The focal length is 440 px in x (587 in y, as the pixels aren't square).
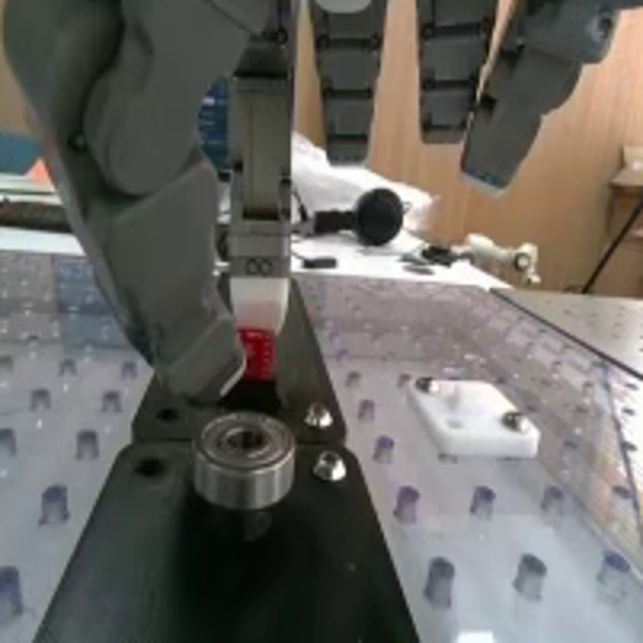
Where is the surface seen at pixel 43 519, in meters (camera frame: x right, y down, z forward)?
(-0.070, 0.038, 0.110)

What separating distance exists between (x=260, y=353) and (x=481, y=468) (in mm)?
81

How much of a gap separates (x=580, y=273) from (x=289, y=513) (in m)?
3.371

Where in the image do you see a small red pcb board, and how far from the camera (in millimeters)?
(260,356), 152 millimeters

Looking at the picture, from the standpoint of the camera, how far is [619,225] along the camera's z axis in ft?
9.307

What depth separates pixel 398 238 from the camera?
111.1 centimetres

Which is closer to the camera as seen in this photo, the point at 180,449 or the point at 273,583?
the point at 273,583

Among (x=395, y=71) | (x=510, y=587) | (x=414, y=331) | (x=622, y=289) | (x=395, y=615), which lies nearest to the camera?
(x=395, y=615)

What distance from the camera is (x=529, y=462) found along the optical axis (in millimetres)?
156

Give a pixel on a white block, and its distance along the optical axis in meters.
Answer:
[478, 420], 0.163 meters

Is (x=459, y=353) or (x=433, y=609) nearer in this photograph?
(x=433, y=609)

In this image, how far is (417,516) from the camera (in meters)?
0.126

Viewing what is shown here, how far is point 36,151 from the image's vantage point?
2.280 metres

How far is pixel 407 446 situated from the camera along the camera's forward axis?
0.158 metres

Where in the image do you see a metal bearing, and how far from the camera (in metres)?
(244, 462), 0.095 metres

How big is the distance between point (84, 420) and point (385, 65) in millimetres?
2558

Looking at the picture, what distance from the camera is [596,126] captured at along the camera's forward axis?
2.774 metres

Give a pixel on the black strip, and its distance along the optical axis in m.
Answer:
[228, 593], 0.087 m

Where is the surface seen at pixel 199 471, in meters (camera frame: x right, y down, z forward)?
(-0.026, 0.025, 0.095)

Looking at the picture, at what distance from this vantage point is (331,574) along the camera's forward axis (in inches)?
3.70

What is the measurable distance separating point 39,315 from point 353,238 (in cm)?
83.0
